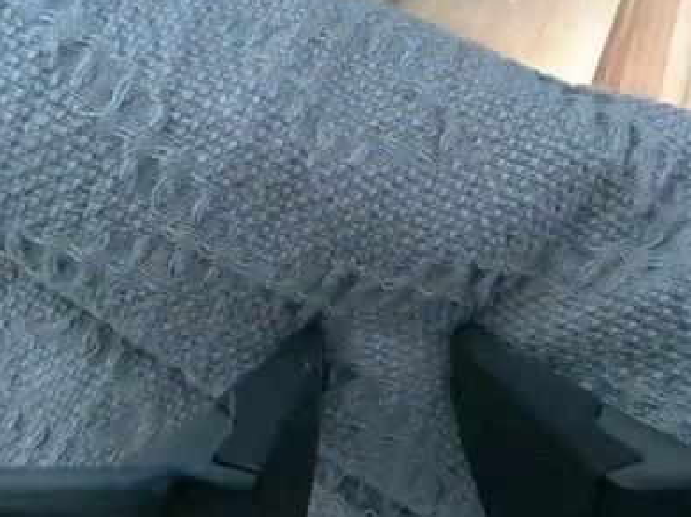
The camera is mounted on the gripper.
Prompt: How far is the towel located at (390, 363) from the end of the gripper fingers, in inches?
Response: 0.2 in

